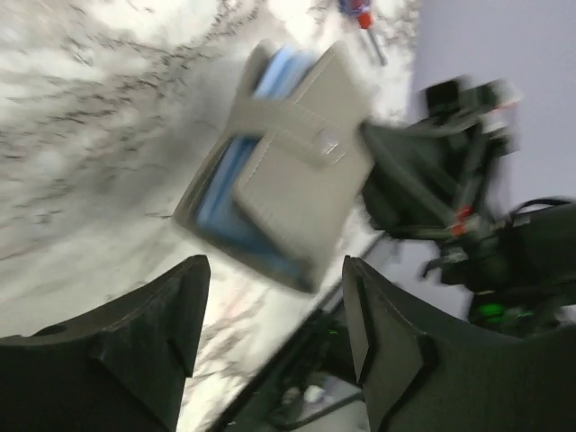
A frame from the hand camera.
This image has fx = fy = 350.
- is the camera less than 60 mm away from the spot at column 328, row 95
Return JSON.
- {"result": false}
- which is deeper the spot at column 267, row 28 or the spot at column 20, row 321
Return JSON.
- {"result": "spot at column 267, row 28"}
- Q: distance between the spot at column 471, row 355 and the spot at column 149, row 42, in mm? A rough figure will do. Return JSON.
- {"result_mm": 181}
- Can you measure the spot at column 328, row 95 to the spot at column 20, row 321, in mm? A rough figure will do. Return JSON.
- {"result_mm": 163}
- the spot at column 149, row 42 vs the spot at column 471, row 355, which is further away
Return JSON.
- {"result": "spot at column 149, row 42"}
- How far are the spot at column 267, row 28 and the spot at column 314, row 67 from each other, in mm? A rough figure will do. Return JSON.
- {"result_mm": 105}
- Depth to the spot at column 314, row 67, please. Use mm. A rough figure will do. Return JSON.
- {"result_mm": 152}
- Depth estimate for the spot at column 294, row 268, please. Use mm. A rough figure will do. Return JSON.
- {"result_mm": 150}
